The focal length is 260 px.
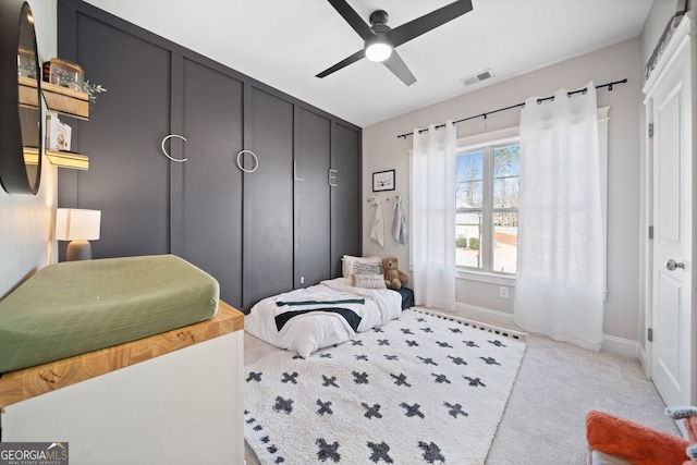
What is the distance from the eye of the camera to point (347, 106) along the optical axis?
3.55 metres

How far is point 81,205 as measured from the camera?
192 cm

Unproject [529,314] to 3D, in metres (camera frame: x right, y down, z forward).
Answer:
(1.88, 0.85, 2.69)

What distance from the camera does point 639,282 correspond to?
221 centimetres

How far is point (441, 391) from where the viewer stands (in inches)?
68.6

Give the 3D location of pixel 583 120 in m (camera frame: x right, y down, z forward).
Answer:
(2.18, -1.04, 2.40)

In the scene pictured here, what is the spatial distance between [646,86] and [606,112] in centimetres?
36

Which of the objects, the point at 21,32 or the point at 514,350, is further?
the point at 514,350

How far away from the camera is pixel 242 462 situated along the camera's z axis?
87 centimetres

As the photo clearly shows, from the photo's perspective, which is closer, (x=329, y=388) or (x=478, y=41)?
(x=329, y=388)

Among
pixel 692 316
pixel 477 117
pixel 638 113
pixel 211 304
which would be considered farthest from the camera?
pixel 477 117

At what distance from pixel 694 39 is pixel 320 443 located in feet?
9.37

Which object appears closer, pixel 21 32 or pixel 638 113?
pixel 21 32

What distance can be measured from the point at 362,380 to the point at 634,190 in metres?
2.78

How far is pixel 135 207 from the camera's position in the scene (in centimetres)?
216

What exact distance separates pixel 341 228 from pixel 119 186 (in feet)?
8.59

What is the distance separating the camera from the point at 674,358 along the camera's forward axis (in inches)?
60.7

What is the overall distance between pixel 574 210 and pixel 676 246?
0.96 meters

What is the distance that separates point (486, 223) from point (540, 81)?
156 centimetres

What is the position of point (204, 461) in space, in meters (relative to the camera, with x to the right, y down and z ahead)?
(-0.42, 0.67, 0.76)

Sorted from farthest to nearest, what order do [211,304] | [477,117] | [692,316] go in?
[477,117] > [692,316] > [211,304]

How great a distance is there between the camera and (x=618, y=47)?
228 cm

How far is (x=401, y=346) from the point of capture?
2350 millimetres
